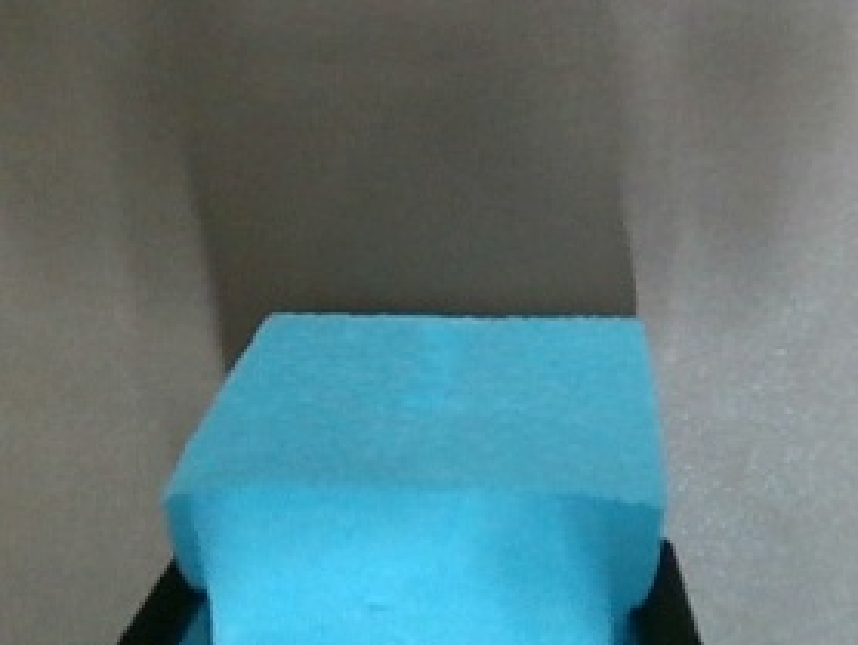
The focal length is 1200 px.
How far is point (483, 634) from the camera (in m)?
0.135
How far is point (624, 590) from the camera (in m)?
0.134
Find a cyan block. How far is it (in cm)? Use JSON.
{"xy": [415, 504], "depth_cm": 13.2}
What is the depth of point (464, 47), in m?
0.179
